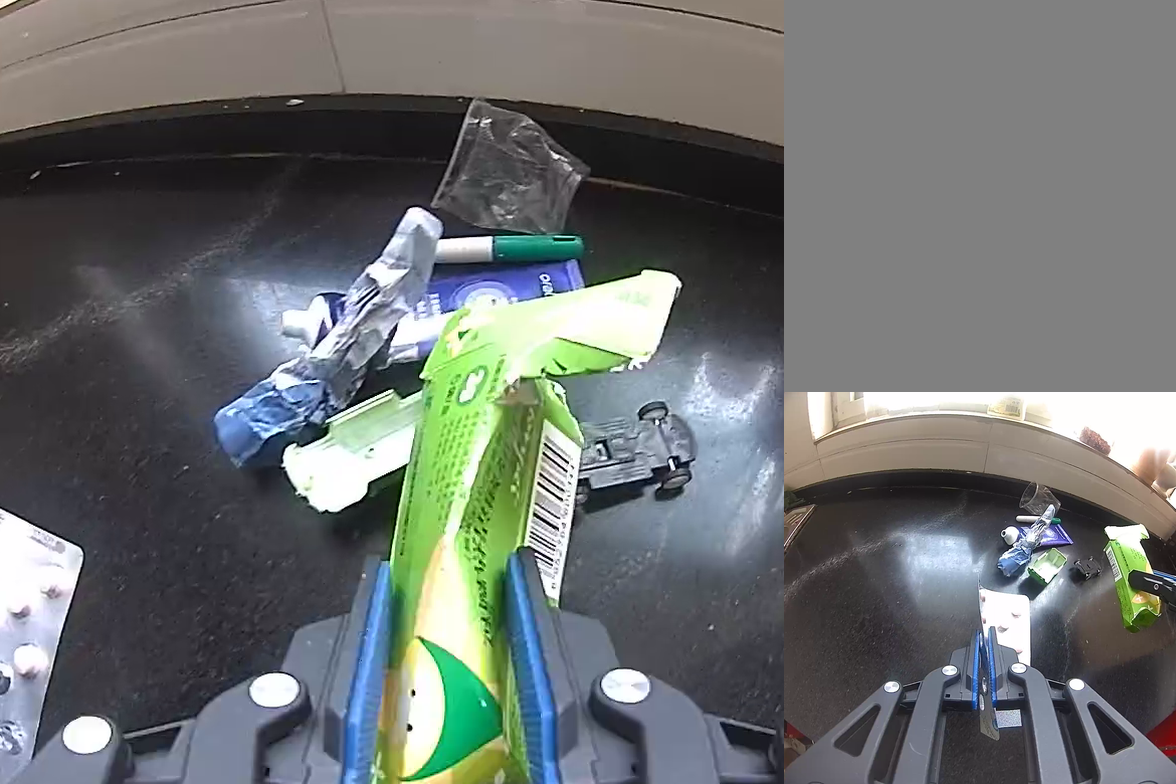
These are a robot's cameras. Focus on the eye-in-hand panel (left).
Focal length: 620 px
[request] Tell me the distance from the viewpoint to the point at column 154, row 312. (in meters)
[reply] ~0.354m
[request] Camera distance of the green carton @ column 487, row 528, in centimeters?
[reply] ~11.7cm
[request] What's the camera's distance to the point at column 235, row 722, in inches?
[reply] ~2.8in
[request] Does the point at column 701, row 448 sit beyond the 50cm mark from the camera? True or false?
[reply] false
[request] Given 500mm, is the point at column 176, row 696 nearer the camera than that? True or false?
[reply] true
